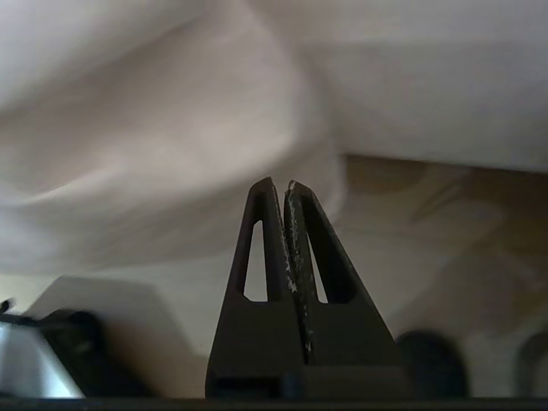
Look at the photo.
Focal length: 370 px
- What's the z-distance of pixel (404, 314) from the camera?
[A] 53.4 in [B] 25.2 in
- B
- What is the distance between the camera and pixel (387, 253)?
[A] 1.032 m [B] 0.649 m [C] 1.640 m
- B
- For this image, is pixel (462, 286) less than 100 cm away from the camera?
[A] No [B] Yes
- B
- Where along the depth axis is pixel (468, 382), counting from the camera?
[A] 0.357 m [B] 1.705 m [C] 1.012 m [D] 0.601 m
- D
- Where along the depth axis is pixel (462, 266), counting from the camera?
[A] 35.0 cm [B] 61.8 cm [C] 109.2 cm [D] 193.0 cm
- B
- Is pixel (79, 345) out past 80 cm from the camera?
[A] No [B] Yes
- A
